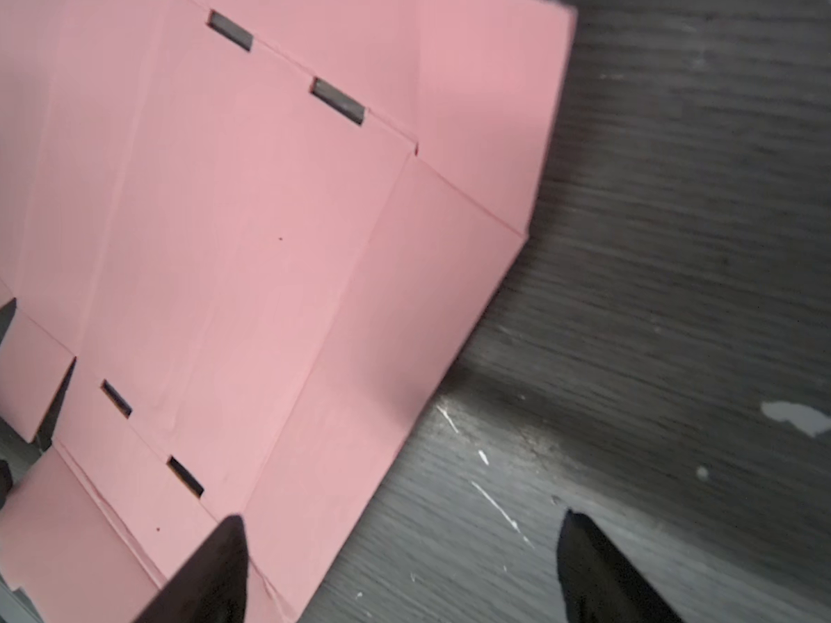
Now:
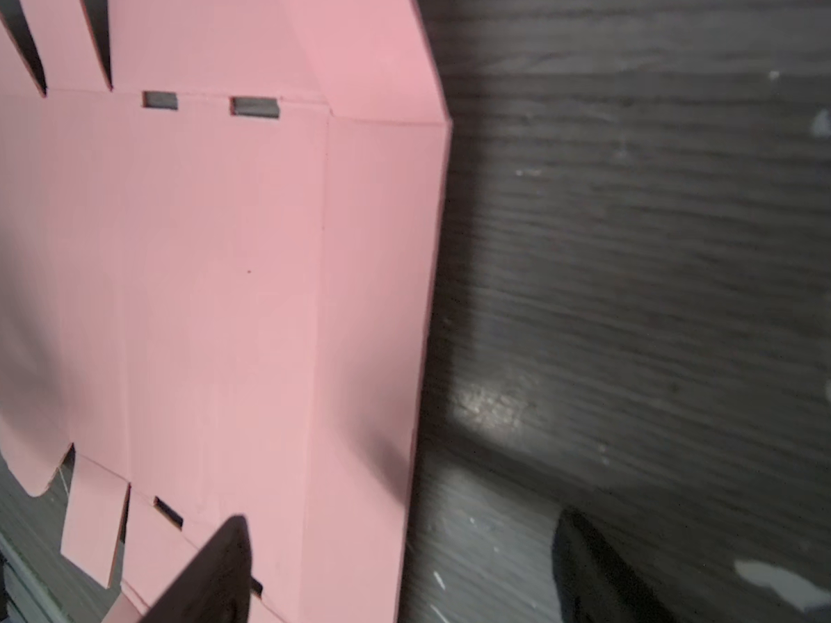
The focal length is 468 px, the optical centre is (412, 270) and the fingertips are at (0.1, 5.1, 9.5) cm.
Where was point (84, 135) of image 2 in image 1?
[122, 11]
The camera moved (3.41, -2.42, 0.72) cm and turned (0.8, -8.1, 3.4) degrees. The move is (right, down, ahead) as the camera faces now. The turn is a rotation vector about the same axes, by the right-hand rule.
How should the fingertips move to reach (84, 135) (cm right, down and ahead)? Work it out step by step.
Match in image 1: (122, 11)
Lens distortion: small
Corrected for the turn = (122, 11) rotated by (-0.8, 8.1, -3.4) degrees = (195, 52)
Shift in x = 195 - 84 = 111 px
Pixels from centre = 195 - 412 = -217 px
Depth = (focal length × move right - pixels from centre × move ahead) / shift = (468 × 3.41 - (-217) × 0.72) / 111 = (1595.88 - (-156.24)) / 111 = 1752.12 / 111 = 15.8 cm
Right of the camera ≈ -11.0 cm
Down from the camera ≈ -4.3 cm
Offset = (right, down, depth) - fingertips = (-11.0, -4.3, 15.8) - (0.1, 5.1, 9.5) = (-11.1, -9.4, 6.3) cm
Between the fingers? no
